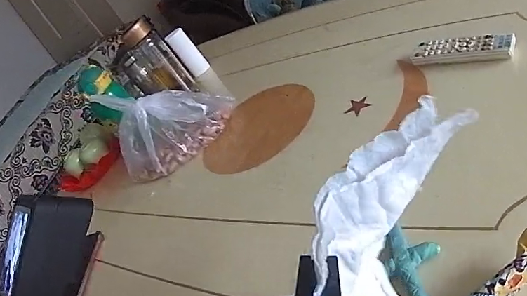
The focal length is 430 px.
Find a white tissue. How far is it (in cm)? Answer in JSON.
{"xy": [363, 201], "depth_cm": 14.3}
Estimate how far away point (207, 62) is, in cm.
97.9
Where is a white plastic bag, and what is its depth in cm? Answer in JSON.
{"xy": [164, 128], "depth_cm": 67.8}
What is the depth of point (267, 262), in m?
0.455
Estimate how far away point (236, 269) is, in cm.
47.1
